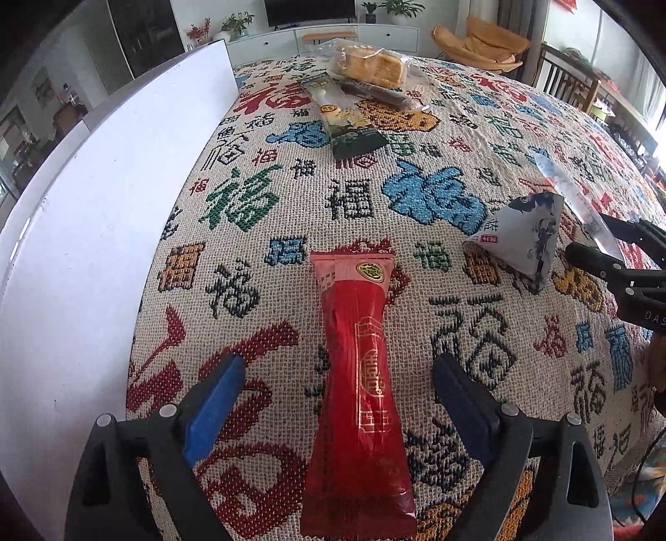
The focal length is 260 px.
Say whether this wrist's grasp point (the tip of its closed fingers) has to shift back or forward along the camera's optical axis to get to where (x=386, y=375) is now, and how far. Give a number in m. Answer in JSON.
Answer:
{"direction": "back", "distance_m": 0.041}

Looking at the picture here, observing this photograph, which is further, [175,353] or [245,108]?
[245,108]

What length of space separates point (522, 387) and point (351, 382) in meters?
0.097

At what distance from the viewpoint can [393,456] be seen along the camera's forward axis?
0.072 meters

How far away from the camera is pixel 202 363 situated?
119mm

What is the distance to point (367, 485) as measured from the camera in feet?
0.218

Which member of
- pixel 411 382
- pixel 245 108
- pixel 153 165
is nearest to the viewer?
pixel 411 382

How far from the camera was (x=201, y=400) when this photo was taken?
0.238 ft

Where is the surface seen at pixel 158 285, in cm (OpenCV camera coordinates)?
(-11.9, -0.1, 14.1)

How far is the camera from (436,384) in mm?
103

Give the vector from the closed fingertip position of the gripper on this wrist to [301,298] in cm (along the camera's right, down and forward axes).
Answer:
(-1.8, -2.8, 0.2)

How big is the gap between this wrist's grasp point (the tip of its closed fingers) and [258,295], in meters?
0.052

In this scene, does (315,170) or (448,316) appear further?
(315,170)

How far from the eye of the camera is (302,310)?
129 millimetres

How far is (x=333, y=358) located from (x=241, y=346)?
0.185 ft

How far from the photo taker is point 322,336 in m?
0.123

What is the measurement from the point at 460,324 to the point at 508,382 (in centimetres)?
4.3

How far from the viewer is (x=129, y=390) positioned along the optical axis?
0.111 metres

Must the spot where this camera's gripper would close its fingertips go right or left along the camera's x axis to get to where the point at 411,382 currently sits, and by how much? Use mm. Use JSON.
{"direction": "right", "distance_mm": 35}

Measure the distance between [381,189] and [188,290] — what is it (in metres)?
0.142

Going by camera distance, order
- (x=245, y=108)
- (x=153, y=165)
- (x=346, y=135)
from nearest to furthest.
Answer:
1. (x=153, y=165)
2. (x=346, y=135)
3. (x=245, y=108)

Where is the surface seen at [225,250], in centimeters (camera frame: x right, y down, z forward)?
(-7.0, -2.2, 15.0)

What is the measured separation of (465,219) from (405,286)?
0.222ft

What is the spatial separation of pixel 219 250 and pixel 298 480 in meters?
0.138

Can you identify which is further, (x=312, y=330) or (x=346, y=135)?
(x=346, y=135)

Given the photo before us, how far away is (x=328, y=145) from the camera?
193mm

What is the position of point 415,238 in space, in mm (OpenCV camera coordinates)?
(46, -28, 145)
